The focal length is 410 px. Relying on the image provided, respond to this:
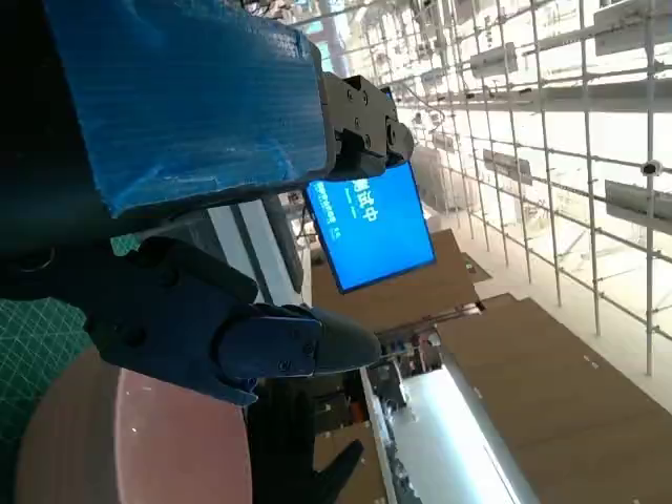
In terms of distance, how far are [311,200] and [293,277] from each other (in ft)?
0.818

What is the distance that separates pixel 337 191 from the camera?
129.2 centimetres

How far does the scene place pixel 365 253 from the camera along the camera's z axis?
4.453 ft

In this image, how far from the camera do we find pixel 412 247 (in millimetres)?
1359

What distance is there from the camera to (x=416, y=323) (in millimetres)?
3787

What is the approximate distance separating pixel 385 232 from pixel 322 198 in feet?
0.763

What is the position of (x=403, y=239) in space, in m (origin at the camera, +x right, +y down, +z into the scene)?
(0.226, -0.048, 1.352)

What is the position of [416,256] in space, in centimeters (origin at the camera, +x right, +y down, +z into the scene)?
(27.0, 0.7, 136.7)

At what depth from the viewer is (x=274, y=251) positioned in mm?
1179

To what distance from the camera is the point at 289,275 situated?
49.81 inches

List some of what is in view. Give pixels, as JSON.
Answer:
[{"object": "blue tape", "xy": [190, 95]}]

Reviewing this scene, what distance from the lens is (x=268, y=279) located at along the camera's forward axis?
1.178 metres

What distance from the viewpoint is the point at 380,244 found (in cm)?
135.2
